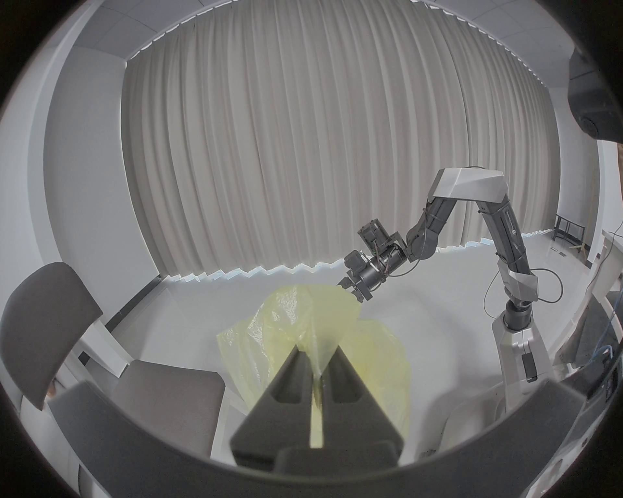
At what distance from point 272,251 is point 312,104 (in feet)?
4.139

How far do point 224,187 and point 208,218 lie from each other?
32.2cm

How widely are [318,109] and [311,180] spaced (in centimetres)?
56.0

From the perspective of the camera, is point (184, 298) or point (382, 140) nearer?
point (382, 140)

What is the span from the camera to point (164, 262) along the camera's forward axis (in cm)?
152.1

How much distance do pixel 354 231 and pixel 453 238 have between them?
112.8cm

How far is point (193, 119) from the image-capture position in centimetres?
99.8

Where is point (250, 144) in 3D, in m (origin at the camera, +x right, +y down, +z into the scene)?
(-0.488, -0.835, 1.146)

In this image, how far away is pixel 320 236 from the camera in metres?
1.449

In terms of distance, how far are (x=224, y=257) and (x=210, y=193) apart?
617 millimetres

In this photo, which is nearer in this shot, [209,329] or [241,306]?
[209,329]

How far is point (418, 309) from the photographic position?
925mm

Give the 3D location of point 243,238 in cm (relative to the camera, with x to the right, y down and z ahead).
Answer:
(-62.7, -10.3, 145.5)

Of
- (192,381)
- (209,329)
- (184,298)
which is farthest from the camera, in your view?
(184,298)

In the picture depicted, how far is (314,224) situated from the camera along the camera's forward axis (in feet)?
4.611

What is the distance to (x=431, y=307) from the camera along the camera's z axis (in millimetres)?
905

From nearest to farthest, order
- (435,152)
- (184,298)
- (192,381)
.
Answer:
1. (192,381)
2. (435,152)
3. (184,298)

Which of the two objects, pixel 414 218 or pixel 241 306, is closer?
pixel 241 306

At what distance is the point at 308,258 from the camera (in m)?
1.528

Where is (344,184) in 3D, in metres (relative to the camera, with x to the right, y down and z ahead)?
(0.254, -0.520, 1.264)

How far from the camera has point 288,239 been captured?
1450 millimetres

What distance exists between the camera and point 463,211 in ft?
4.223

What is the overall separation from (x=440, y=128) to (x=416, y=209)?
76.9 cm
